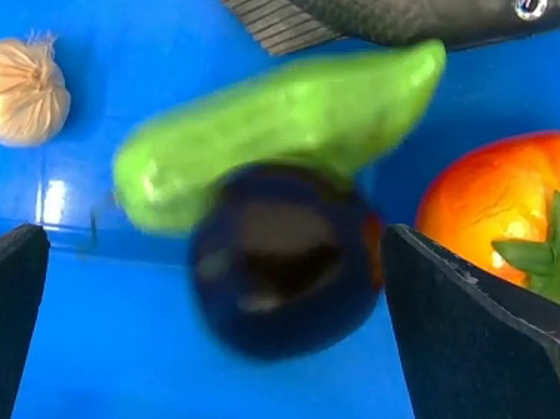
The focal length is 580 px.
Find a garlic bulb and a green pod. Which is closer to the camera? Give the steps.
Garlic bulb: at (14, 99), depth ≈ 23.3 cm
Green pod: at (331, 114), depth ≈ 18.2 cm
Depths: 18.2 < 23.3
Answer: green pod
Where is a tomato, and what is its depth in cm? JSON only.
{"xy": [557, 210], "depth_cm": 16.8}
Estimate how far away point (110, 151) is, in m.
0.264
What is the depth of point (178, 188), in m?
0.188
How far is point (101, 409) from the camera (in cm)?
15.8
